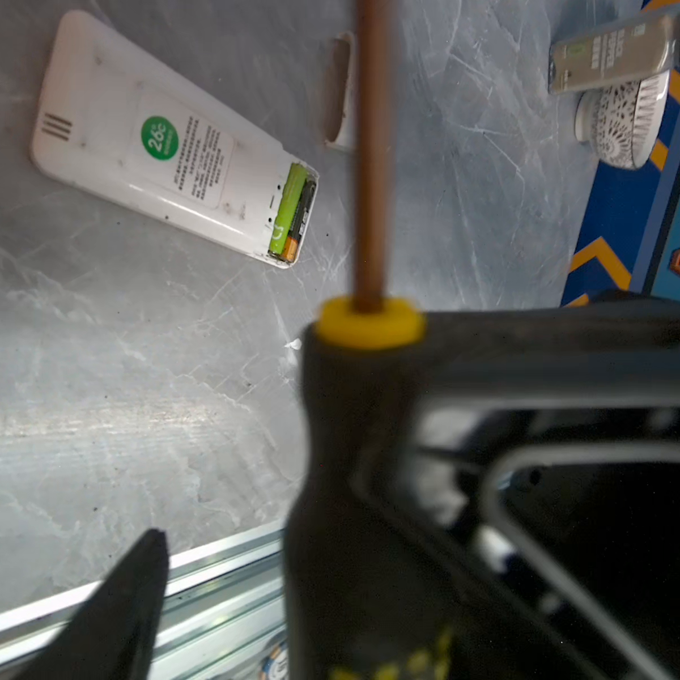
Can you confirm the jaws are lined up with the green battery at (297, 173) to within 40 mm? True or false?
False

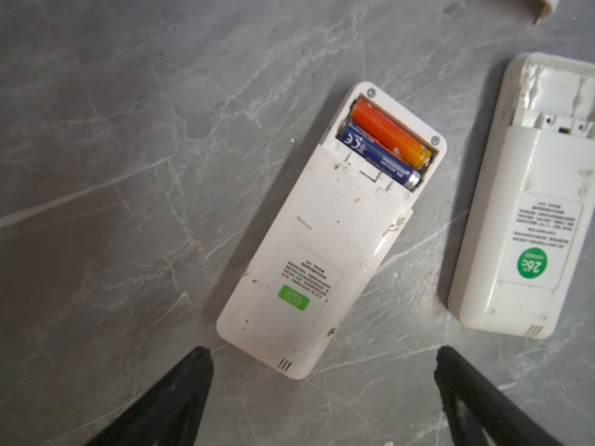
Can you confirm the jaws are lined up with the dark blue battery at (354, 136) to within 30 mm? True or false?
False

